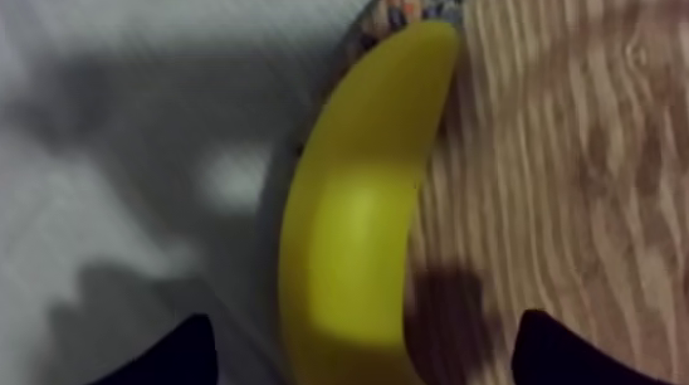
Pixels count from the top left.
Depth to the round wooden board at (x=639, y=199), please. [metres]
Looks like 0.166 metres.
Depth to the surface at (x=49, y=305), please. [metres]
Looks like 0.178 metres.
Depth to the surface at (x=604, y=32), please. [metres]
Looks like 0.139 metres.
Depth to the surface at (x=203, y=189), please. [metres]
Looks like 0.168 metres.
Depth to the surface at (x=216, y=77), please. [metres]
Looks like 0.161 metres.
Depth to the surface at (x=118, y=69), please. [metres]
Looks like 0.161 metres.
